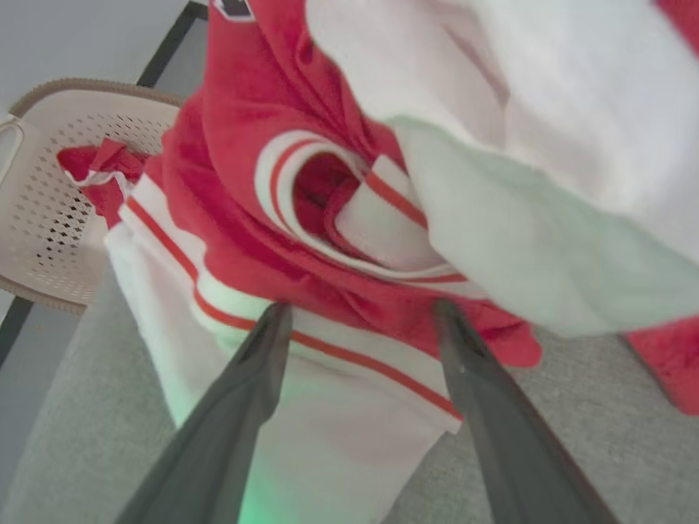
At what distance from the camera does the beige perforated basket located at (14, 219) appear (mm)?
415mm
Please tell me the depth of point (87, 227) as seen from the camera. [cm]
50.0cm
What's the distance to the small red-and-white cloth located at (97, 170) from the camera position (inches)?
17.2in
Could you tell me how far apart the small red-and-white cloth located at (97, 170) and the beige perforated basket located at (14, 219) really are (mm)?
105mm
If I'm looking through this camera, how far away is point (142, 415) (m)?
0.143m
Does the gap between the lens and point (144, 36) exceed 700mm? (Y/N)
N
